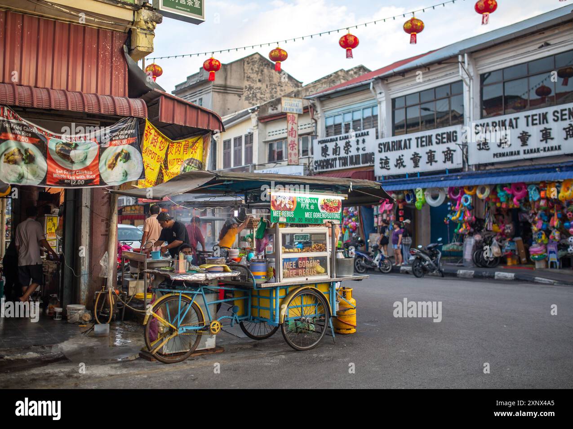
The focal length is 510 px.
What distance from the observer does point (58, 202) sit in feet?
37.1

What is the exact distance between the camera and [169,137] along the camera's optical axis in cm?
1031

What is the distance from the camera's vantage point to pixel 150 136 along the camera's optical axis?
898 centimetres

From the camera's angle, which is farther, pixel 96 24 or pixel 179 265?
pixel 96 24

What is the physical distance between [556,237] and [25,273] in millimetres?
14306

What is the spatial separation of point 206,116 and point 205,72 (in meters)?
23.9

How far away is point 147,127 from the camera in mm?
8821

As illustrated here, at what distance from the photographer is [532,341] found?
22.9 feet

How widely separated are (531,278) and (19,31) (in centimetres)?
1384

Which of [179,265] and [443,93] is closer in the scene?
[179,265]

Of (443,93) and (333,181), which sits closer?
(333,181)

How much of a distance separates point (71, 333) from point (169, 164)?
3.57m

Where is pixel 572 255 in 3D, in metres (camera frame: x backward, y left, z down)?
(-15.37, -8.63, 1.23)

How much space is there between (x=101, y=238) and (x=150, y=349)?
3.63 meters

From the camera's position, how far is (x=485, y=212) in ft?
58.9

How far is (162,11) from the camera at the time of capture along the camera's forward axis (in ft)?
28.8

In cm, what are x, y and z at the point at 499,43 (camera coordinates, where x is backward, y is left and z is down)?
(-1688, -708, -569)

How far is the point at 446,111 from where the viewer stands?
63.1 ft

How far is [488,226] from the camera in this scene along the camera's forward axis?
17318mm

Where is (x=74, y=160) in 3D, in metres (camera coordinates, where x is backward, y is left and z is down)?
(-7.70, 3.22, -0.81)

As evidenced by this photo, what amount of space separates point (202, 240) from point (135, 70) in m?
4.52

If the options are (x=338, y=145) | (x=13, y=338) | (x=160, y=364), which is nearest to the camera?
(x=160, y=364)

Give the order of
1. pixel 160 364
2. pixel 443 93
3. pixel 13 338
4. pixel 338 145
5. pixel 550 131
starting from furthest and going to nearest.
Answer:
pixel 338 145 → pixel 443 93 → pixel 550 131 → pixel 13 338 → pixel 160 364
